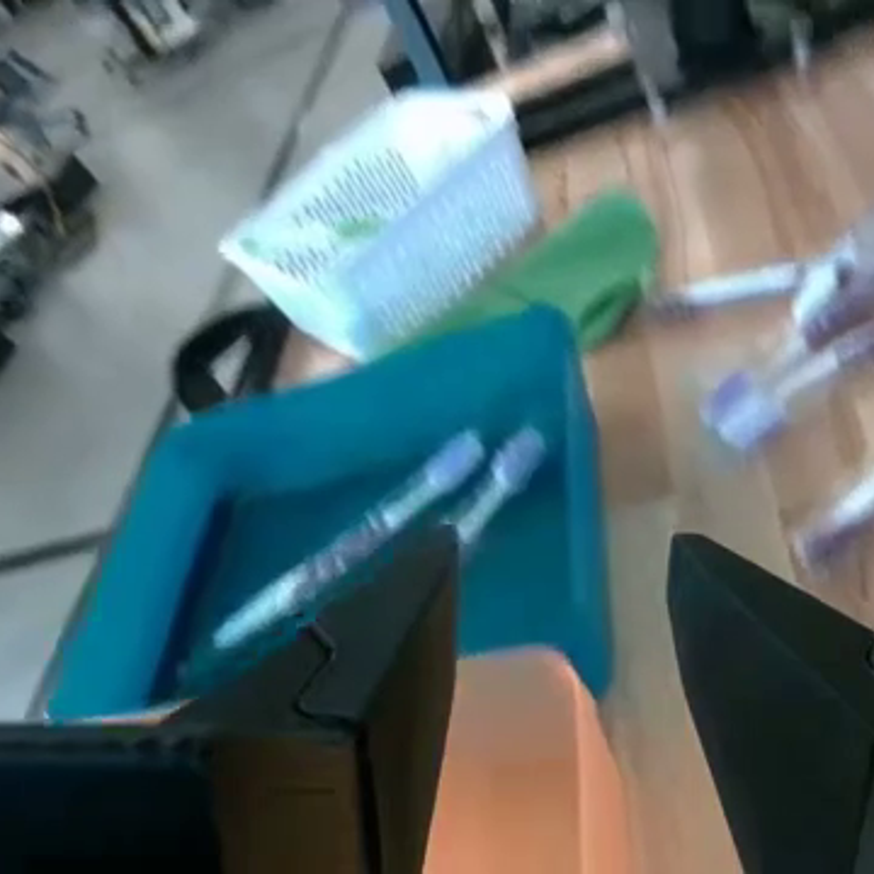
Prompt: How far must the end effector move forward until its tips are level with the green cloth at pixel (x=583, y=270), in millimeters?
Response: 405

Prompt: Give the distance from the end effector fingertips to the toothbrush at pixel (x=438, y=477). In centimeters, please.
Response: 30.4

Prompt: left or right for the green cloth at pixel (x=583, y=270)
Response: right

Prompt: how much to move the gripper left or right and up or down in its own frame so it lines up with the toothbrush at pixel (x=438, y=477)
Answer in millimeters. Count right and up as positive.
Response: (-41, -101)

